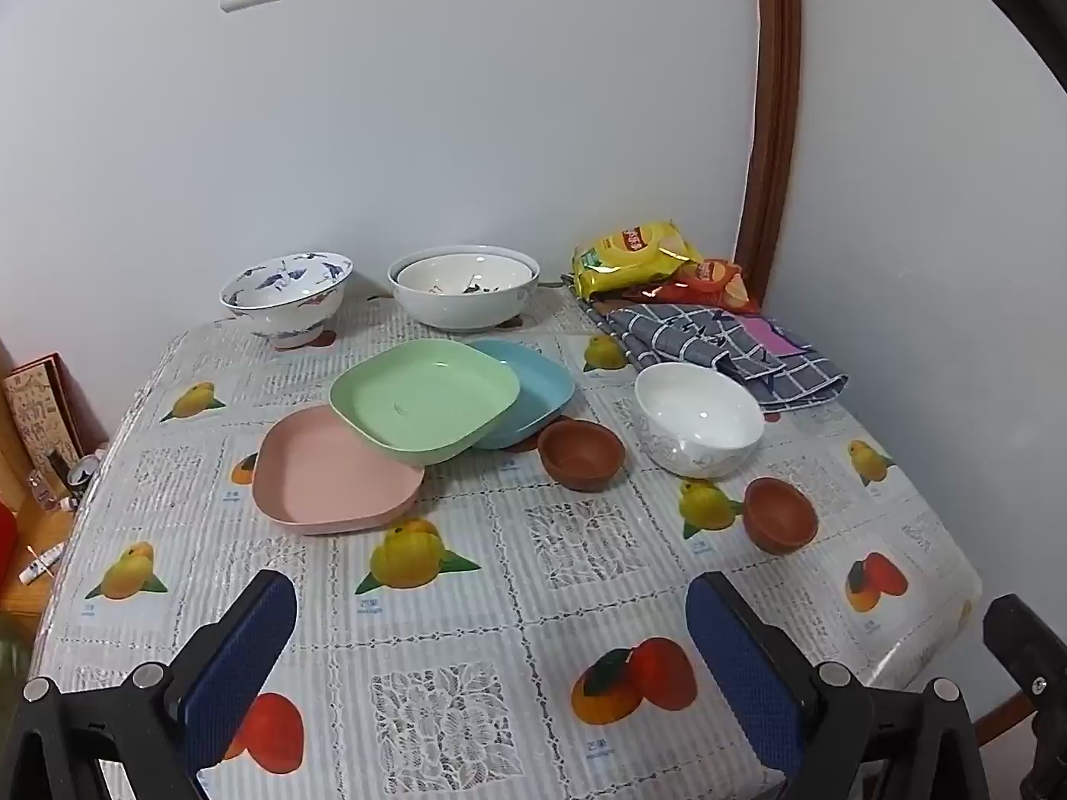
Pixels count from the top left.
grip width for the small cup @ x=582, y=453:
7.1 centimetres.
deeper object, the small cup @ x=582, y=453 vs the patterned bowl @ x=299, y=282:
The patterned bowl.
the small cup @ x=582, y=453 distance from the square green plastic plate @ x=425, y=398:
14.5 centimetres.
